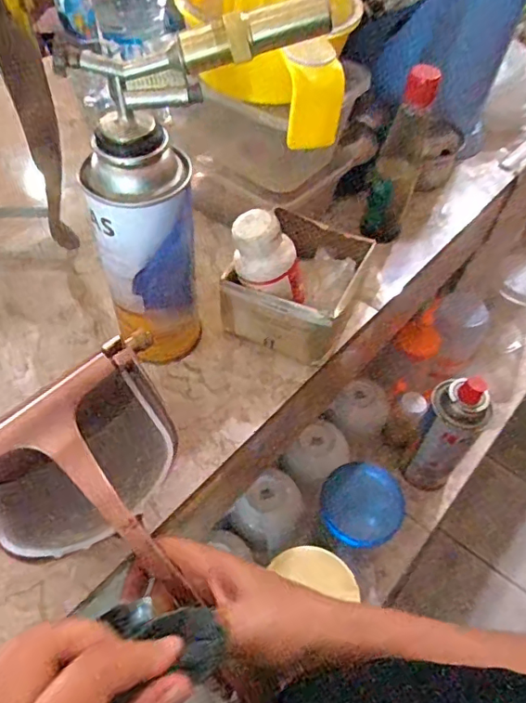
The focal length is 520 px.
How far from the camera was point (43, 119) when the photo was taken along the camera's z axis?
1.354 ft

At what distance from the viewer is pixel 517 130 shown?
68.7 centimetres

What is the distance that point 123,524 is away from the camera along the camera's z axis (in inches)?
10.01

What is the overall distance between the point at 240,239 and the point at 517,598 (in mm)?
1383

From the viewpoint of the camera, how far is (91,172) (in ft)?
1.01

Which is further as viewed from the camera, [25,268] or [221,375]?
[25,268]

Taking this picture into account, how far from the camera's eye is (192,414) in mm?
399

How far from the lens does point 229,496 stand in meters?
0.43

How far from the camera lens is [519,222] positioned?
2.689ft

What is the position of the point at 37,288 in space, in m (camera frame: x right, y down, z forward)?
(-0.199, -0.056, 0.463)

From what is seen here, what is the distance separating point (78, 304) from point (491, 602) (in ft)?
4.31

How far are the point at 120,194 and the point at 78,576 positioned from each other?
23.3 cm

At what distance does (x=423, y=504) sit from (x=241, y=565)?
417mm

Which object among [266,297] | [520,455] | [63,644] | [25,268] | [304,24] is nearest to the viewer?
[63,644]

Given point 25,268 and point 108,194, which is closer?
point 108,194

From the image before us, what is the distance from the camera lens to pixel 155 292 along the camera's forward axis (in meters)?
0.36

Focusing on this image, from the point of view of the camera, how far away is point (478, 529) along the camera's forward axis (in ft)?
4.63

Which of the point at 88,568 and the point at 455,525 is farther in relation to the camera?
the point at 455,525

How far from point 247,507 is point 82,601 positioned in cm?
30.2

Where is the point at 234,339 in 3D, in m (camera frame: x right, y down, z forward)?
(-0.024, -0.010, 0.446)

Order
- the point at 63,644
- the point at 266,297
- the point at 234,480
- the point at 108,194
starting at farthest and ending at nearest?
the point at 234,480 → the point at 266,297 → the point at 108,194 → the point at 63,644

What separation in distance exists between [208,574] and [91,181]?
24.6cm

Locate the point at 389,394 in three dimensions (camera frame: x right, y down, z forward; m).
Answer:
(0.173, 0.058, 0.720)
